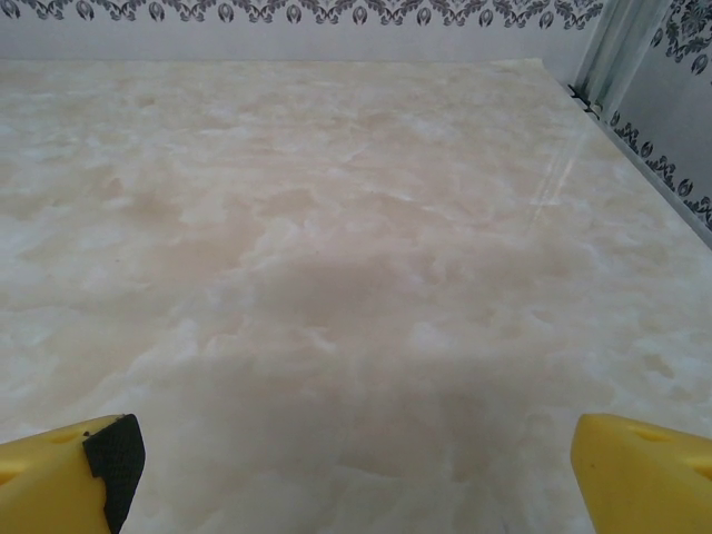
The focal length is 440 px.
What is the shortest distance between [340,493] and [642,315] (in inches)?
6.94

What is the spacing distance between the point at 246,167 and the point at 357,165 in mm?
76

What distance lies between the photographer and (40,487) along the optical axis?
0.07 metres

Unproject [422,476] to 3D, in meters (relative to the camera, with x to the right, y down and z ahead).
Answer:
(0.025, 0.078, 0.165)

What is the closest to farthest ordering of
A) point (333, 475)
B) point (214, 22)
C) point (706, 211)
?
point (333, 475), point (706, 211), point (214, 22)

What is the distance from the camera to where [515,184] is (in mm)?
298

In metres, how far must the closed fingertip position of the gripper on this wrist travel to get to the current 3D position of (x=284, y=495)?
0.08

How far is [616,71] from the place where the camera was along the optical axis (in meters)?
0.42

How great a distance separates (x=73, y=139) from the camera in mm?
309

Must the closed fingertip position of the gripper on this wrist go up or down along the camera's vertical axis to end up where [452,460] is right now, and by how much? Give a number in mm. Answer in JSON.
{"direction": "down", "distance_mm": 38}

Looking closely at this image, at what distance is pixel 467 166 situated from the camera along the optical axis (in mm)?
310

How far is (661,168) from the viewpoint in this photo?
1.273ft

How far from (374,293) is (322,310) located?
0.03m

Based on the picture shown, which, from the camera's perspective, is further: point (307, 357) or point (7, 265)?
point (7, 265)

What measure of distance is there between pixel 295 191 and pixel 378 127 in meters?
0.10

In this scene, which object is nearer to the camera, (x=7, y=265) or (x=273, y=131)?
(x=7, y=265)

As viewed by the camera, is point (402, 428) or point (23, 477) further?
point (402, 428)

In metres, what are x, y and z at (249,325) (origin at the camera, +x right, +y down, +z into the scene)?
(-0.051, 0.026, 0.209)

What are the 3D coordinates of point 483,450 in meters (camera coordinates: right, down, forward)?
(0.050, 0.071, 0.173)

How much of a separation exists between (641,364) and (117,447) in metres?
0.22

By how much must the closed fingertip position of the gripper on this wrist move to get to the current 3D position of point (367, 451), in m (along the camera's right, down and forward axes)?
(0.004, 0.035, 0.077)

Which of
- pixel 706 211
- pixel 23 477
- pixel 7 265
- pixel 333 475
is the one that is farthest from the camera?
pixel 706 211

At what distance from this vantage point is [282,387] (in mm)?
187

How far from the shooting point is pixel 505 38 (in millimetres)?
422

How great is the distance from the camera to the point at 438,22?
40.7 centimetres

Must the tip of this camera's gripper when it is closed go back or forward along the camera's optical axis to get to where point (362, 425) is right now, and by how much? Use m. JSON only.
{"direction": "forward", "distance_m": 0.084}

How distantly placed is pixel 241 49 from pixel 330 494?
393mm
